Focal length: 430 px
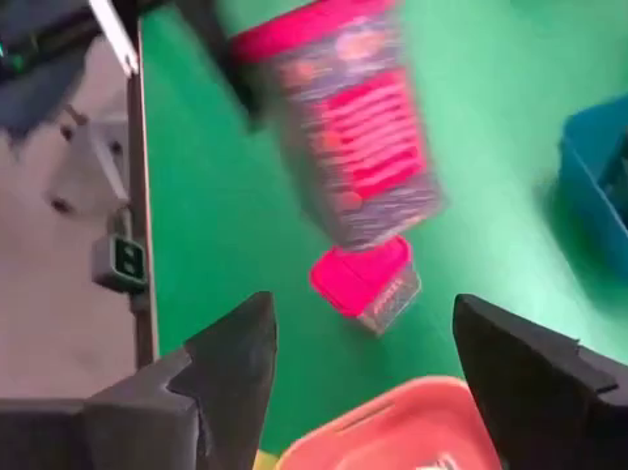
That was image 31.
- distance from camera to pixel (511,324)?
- Pixel (511,324) sits about 8.3 cm away.
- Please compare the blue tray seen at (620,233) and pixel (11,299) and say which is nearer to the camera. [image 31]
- It's the blue tray seen at (620,233).
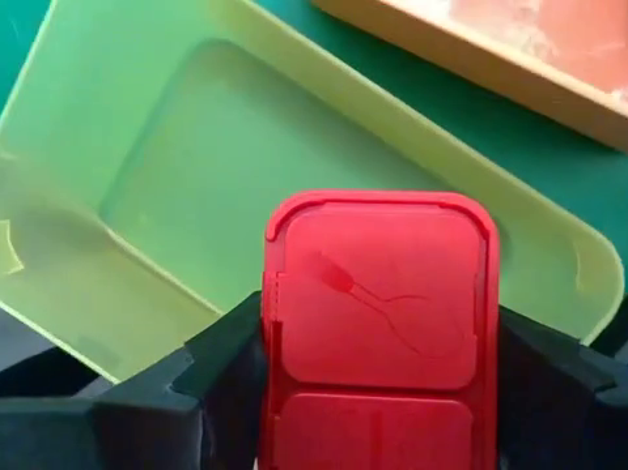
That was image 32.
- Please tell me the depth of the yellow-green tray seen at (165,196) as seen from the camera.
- Around 20.8 cm.
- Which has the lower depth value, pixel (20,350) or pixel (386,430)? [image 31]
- It looks like pixel (386,430) is nearer.
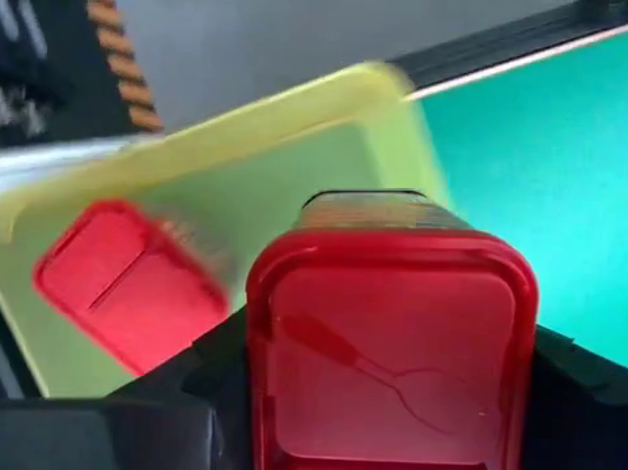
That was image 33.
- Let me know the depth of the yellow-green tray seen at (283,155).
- Maybe 24.4 cm.
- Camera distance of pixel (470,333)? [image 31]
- That's 9.3 cm.
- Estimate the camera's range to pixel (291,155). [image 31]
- It's about 14.6 cm away.
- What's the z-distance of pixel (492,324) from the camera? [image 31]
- 8.3 cm.
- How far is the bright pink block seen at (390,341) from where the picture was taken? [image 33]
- 6.7 cm, roughly.
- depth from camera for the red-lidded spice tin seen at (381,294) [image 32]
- Roughly 8.3 cm.
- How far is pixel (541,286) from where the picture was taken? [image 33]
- That's 26.4 cm.
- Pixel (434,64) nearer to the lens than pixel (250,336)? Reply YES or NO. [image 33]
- NO
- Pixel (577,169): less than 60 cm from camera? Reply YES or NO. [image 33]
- YES
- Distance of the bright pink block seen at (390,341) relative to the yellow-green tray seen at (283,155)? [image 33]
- They're about 19.1 cm apart.
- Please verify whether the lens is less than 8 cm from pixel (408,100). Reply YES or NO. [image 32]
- NO
